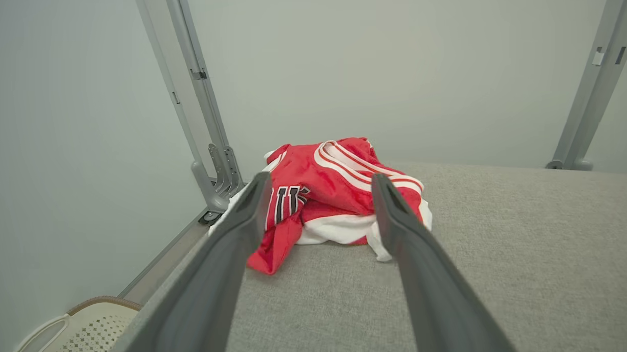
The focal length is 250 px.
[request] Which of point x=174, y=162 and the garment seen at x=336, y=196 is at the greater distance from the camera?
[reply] Point x=174, y=162.
